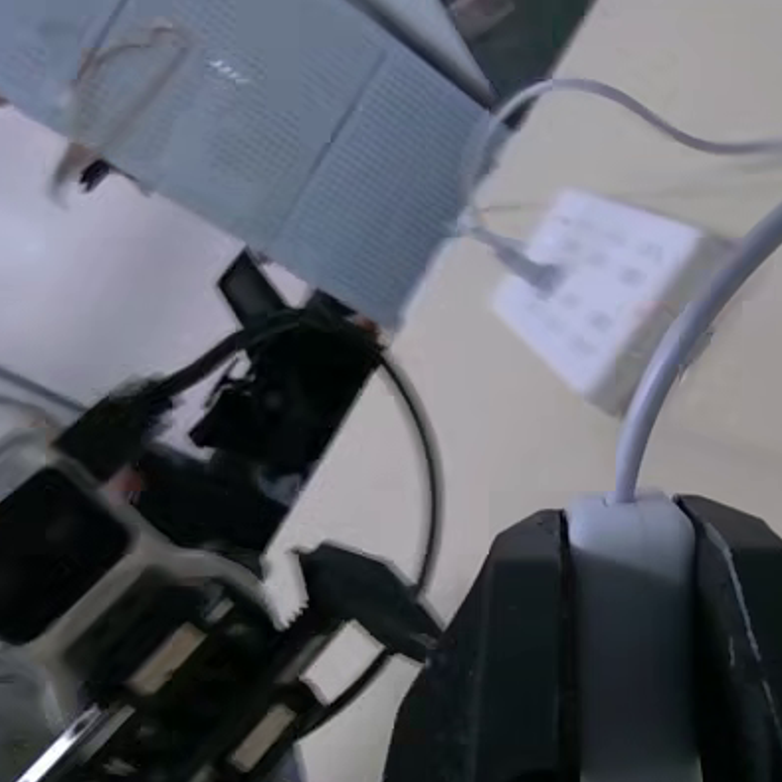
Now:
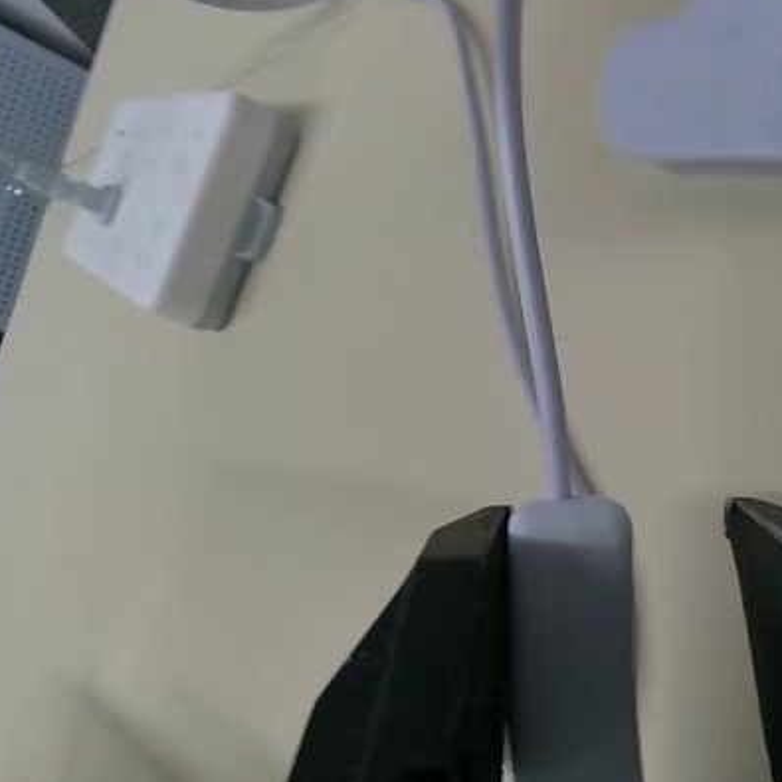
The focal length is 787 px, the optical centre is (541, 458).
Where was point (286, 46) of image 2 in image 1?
[735, 184]
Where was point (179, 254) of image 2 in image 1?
[617, 354]
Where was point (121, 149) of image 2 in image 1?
[568, 239]
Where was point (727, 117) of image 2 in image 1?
out of view
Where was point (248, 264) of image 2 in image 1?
hidden
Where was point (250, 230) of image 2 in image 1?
hidden
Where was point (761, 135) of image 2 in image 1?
out of view
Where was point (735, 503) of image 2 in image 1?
on the gripper
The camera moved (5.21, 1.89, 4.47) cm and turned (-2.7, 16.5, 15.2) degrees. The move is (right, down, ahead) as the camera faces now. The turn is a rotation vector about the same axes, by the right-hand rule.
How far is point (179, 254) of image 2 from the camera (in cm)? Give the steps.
In image 1: (617, 354)
Lens distortion: small
With the camera's turn undone = (617, 354) rotated by (2.7, -16.5, -15.2) degrees = (354, 328)
Parallax in x = 354 − 179 = 175 px
Pixels from centre = 354 − 541 = -187 px
Depth = (focal length × move right − pixels from centre × move ahead) ÷ parallax = (787 × 5.21 − (-187) × 4.47) ÷ 175 = (4100.27 − (-835.89)) ÷ 175 = 4936.16 ÷ 175 = 28.2 cm
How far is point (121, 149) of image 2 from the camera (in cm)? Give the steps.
In image 1: (568, 239)
Lens distortion: small
With the camera's turn undone = (568, 239) rotated by (2.7, -16.5, -15.2) degrees = (270, 220)
Parallax in x = 270 − 121 = 149 px
Pixels from centre = 270 − 541 = -271 px
Depth = (focal length × move right − pixels from centre × move ahead) ÷ parallax = (787 × 5.21 − (-271) × 4.47) ÷ 149 = (4100.27 − (-1211.37)) ÷ 149 = 5311.64 ÷ 149 = 35.6 cm
